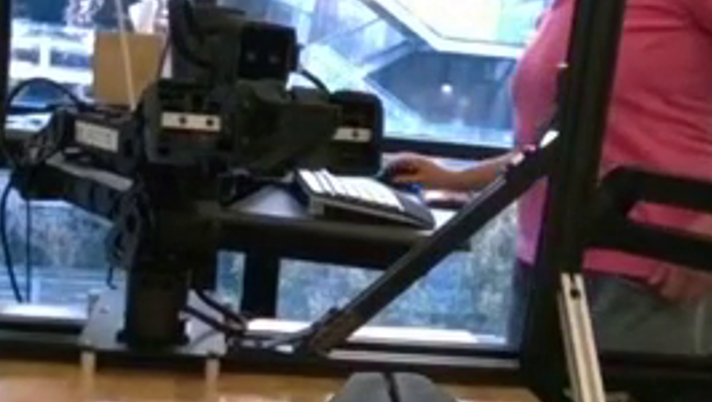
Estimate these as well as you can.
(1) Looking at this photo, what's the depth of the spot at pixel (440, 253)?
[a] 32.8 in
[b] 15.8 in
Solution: a
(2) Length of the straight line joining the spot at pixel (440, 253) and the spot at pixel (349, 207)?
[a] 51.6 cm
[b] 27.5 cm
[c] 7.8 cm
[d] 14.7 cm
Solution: a
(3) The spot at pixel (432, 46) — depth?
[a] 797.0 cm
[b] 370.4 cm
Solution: b
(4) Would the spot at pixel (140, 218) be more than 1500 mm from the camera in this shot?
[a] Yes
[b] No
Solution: b
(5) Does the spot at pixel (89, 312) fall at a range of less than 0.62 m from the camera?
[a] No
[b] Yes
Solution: a
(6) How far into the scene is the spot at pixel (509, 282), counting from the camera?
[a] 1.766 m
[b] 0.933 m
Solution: b
